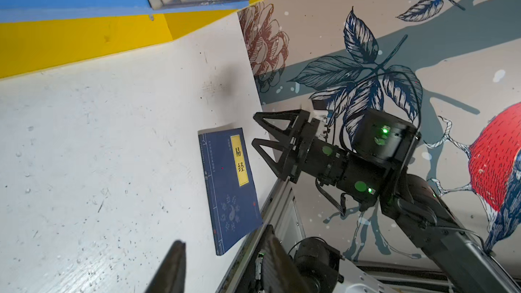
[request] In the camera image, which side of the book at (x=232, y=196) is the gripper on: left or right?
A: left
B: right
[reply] A
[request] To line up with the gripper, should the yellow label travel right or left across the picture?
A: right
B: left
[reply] B
